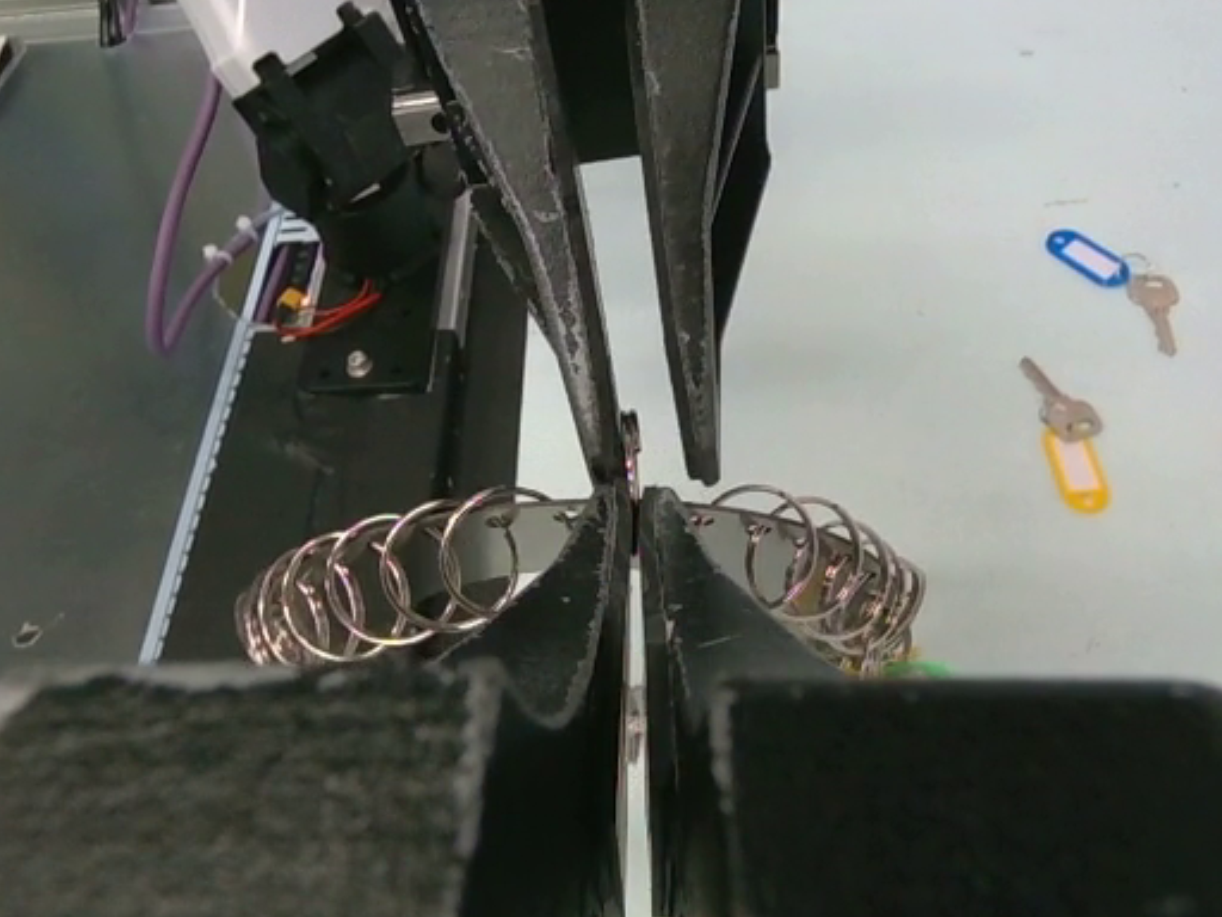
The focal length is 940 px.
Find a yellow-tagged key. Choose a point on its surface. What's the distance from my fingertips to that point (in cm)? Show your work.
Where the fingertips would meet: at (638, 505), depth ≈ 14.9 cm
Yellow-tagged key: at (1072, 459), depth ≈ 44.5 cm
Forward = object depth - fingertip depth = 44.5 - 14.9 = 29.6 cm
Right of the fingertips ≈ 20.6 cm
Down from the fingertips ≈ 1.2 cm
Total distance = √(forward² + right² + down²) = √(29.6² + 20.6² + 1.2²) = 36.1 cm
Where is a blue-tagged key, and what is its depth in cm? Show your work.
Position in the image: (1072, 249)
Edges: (1048, 235), (1127, 281)
Apparent size = √((1127 - 1048)² + (281 - 235)²) = 91 px
Physical size ≈ 4.8 cm
Distance from the camera = focal length · physical size / apparent size = 940 · 4.8 / 91 = 49.6 cm
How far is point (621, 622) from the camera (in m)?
0.093
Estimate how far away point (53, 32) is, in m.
0.725
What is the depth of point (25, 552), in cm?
46.3
